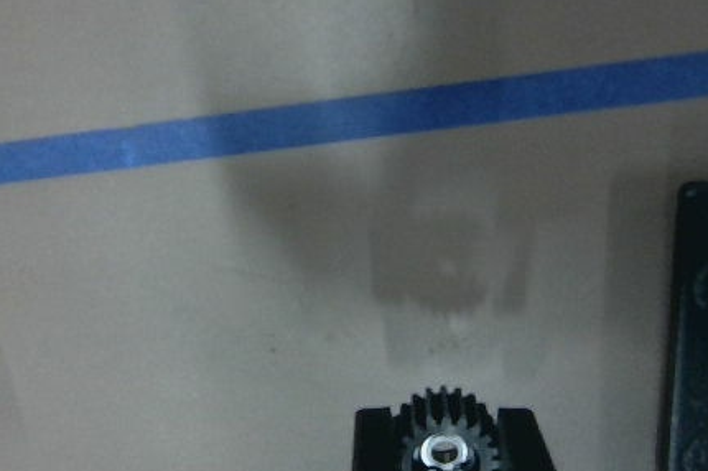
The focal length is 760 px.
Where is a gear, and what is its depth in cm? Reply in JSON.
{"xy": [448, 433], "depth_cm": 14.6}
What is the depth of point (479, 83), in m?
0.166
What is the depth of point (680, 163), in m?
0.169
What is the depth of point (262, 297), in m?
0.187
